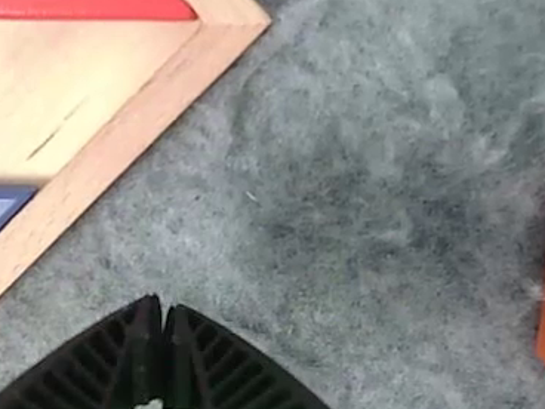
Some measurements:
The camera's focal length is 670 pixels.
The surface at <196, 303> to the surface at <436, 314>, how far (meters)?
0.058
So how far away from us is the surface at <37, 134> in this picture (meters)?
0.144
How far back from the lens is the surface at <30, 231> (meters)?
0.142
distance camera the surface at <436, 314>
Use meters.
0.164
